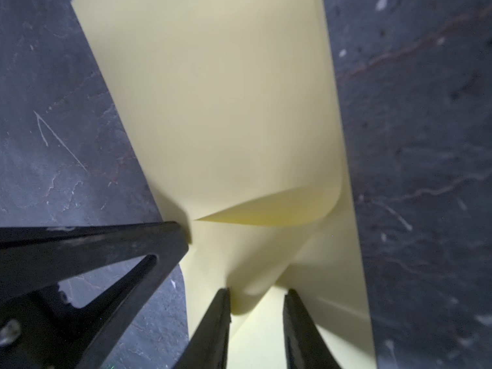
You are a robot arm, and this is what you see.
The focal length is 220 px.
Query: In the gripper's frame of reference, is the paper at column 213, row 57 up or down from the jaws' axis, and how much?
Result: Up 8.7 cm.
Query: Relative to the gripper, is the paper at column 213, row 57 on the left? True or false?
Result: True.
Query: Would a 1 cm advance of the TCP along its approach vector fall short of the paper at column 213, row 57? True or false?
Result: True.
